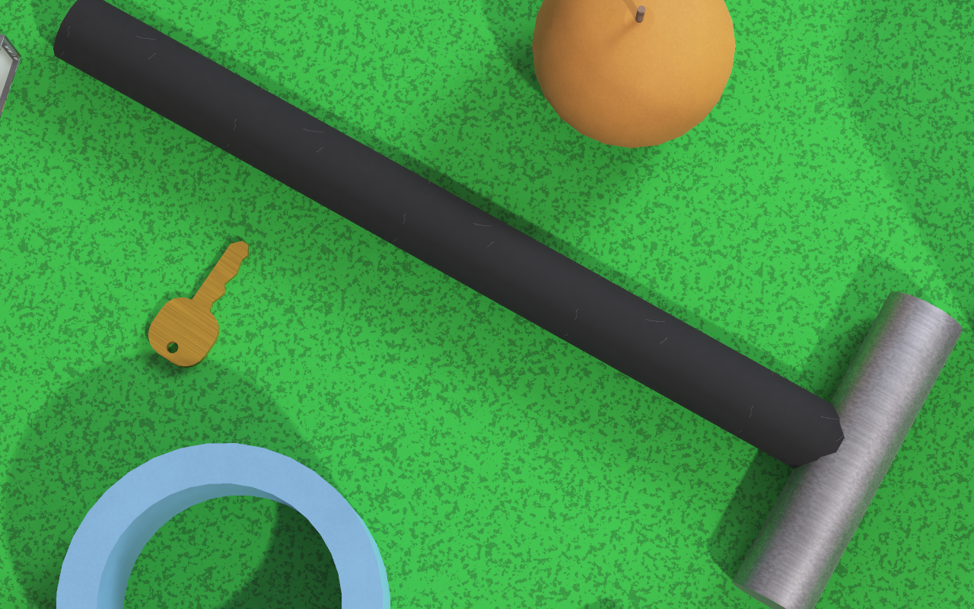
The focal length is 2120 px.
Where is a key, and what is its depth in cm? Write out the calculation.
Pixel: (195, 314)
Edges: (166, 358), (245, 243)
Apparent size = sqrt((245 - 166)^2 + (358 - 243)^2) = 140 px
True size: about 4.7 cm
Depth = focal length * true size / apparent size = 2120 * 4.7 / 140 = 71.2 cm
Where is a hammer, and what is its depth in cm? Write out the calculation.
Pixel: (567, 298)
Edges: (58, 30), (885, 474)
Apparent size = sqrt((885 - 58)^2 + (474 - 30)^2) = 939 px
True size: about 31.1 cm
Depth = focal length * true size / apparent size = 2120 * 31.1 / 939 = 70.2 cm
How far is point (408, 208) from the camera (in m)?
0.699
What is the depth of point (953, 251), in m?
0.722
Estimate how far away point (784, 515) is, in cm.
68.5
